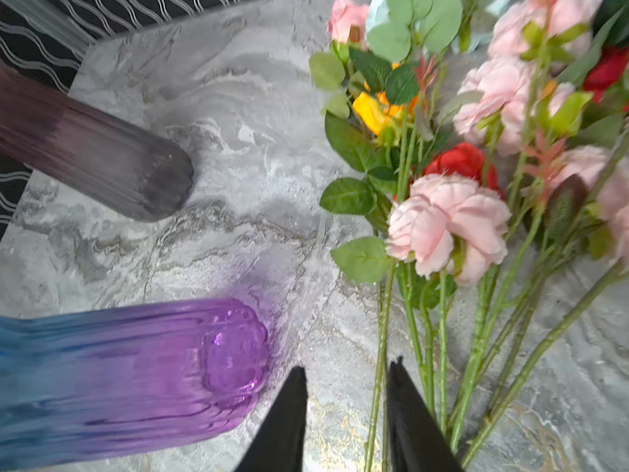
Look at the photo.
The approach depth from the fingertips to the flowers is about 10cm.
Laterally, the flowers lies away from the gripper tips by 6cm right.
